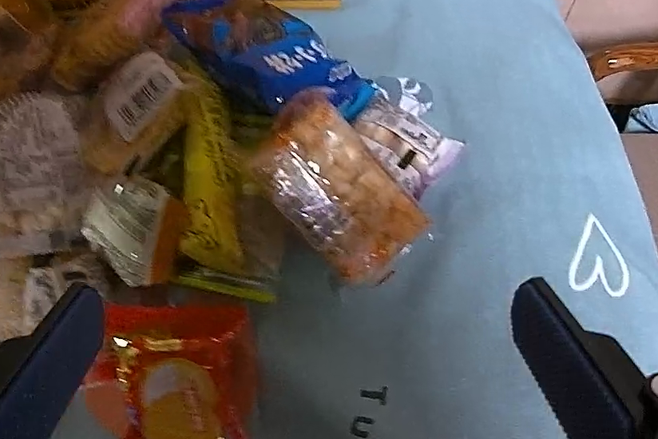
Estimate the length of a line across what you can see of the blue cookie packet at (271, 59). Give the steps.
True size ≈ 12.4 cm
Edge pixels: (173, 4), (361, 109)
Size in pixels = sqrt((361 - 173)^2 + (109 - 4)^2) = 215 px
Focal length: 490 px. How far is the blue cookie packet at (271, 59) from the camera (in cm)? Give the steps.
Distance = focal length * true size / size in pixels = 490 * 12.4 / 215 = 28.3 cm
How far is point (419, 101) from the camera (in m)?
0.301
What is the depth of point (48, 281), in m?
0.206
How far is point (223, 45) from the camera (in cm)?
25.7
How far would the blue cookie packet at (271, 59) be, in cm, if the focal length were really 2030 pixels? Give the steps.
Distance = focal length * true size / size in pixels = 2030 * 12.4 / 215 = 117.1 cm
